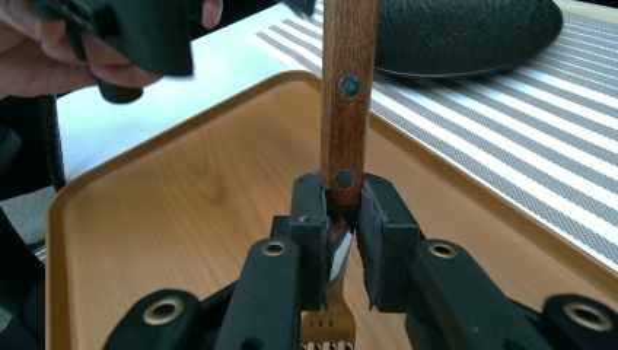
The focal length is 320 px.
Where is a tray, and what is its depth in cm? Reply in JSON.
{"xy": [158, 220], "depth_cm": 24.5}
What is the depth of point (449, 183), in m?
0.214
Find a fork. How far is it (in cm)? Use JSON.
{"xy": [328, 324], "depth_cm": 9.9}
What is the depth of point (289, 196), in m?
0.236
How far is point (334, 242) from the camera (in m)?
0.091
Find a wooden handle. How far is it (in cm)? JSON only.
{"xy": [337, 124], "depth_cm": 8.1}
